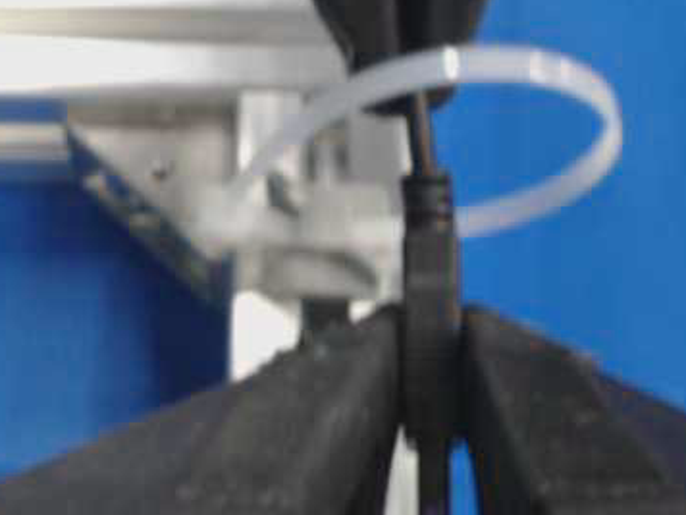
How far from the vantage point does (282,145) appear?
0.169 m

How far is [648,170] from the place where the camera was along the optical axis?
0.792 ft

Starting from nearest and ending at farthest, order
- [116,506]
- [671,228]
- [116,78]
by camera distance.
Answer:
[116,506] → [116,78] → [671,228]

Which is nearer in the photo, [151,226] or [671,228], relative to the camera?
[151,226]

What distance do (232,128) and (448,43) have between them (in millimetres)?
62

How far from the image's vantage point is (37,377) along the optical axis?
21.3 centimetres

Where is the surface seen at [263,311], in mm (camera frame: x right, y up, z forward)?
(-12, -8, 192)

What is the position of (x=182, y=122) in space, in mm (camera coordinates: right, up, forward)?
(-27, 23, 212)

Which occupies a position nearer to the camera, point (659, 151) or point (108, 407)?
point (108, 407)

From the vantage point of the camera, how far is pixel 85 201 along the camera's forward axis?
0.231 meters

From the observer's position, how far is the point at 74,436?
0.208 meters

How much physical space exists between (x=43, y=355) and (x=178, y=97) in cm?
5.0

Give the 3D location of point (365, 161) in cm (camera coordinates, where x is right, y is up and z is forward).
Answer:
(0.4, 1.6, 20.3)

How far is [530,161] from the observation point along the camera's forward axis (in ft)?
0.789

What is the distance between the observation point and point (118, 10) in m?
0.217

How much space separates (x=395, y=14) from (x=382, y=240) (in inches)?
1.57

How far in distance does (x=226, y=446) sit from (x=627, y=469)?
1.14 inches

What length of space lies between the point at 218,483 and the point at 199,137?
135mm

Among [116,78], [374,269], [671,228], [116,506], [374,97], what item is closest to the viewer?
[116,506]

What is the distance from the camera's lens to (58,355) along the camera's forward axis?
8.47 inches

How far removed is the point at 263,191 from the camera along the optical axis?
19.2 cm

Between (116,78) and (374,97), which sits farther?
(116,78)

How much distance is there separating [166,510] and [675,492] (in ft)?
0.103
